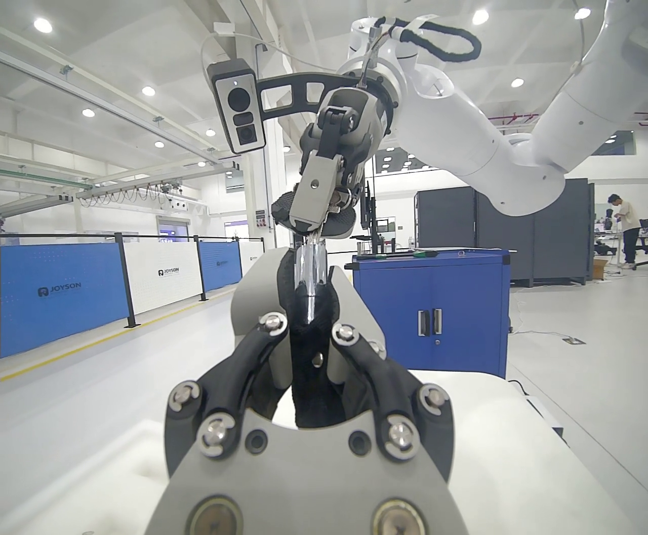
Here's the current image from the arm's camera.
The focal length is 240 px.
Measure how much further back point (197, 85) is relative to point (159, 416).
by 10.2 ft
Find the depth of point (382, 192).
I'd say 20.0 ft.
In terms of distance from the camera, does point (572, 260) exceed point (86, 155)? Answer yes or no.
No.
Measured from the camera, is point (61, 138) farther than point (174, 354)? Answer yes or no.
Yes.
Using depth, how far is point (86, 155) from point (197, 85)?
Close to 11.7 ft.
